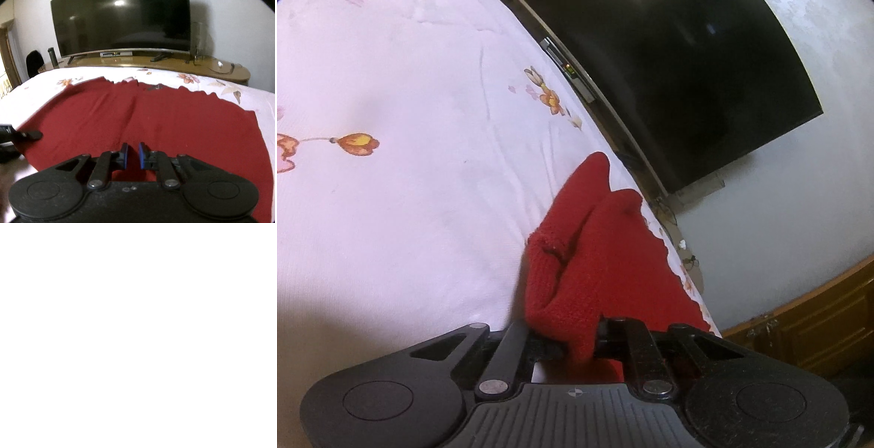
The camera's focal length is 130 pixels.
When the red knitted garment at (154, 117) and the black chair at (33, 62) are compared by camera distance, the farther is the black chair.
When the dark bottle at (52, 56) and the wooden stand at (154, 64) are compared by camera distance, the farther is the dark bottle.
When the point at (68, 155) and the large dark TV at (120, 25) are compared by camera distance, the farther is the large dark TV at (120, 25).
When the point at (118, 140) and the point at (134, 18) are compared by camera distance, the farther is the point at (134, 18).
